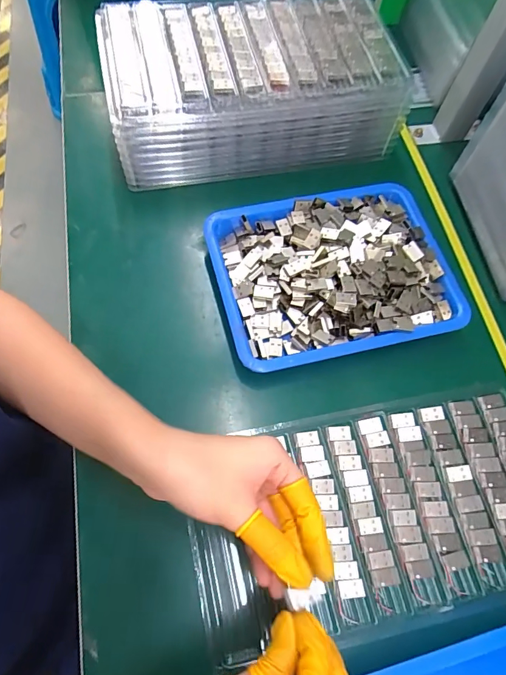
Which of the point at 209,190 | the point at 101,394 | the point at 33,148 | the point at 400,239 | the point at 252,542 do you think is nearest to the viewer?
the point at 252,542

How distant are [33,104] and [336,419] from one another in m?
2.046

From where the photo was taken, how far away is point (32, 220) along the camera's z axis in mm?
1869

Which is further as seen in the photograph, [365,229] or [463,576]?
[365,229]

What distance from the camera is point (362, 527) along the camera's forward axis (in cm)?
30.4

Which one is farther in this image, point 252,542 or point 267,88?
point 267,88

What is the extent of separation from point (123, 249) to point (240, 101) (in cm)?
18.1

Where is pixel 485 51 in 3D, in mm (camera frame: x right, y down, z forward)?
(226, -276, 439)

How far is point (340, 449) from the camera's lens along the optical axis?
0.331 metres

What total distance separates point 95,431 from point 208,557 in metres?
0.136

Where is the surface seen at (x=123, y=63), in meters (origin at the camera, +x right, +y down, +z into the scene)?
(-0.136, -0.282, 0.445)

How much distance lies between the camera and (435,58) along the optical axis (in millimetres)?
614

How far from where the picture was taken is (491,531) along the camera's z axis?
31.0 cm

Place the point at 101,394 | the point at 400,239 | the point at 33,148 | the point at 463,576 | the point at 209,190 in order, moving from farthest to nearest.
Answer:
the point at 33,148
the point at 209,190
the point at 400,239
the point at 463,576
the point at 101,394

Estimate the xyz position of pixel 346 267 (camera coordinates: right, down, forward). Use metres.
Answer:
(0.084, -0.062, 0.380)

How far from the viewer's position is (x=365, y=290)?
37.1 cm

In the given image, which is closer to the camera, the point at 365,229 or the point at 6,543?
the point at 6,543

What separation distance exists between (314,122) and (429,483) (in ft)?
1.171

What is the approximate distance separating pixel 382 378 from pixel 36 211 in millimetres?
1959

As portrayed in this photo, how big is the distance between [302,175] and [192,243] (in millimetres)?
158

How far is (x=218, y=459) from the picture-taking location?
230mm

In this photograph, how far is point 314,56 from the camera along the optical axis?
1.468ft

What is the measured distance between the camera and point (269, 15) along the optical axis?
18.09 inches
